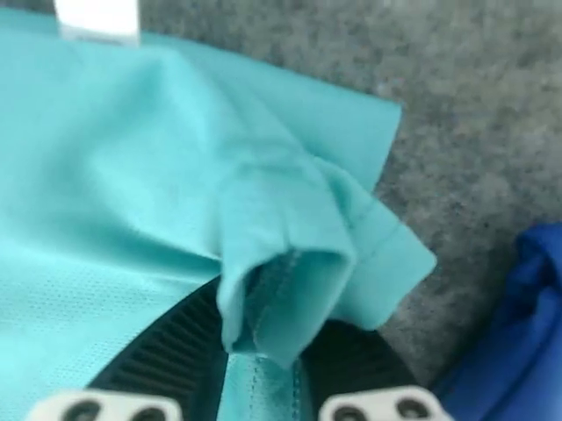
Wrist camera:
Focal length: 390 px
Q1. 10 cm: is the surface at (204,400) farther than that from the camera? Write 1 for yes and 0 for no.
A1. 0

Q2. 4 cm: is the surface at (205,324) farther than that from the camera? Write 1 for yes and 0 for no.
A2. 1

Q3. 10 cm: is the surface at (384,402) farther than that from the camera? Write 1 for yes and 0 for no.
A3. 0

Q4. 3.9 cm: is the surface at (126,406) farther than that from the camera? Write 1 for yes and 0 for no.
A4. 1

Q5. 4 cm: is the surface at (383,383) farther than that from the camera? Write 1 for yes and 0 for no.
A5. 1

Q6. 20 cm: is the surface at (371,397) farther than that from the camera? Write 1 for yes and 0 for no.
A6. 0

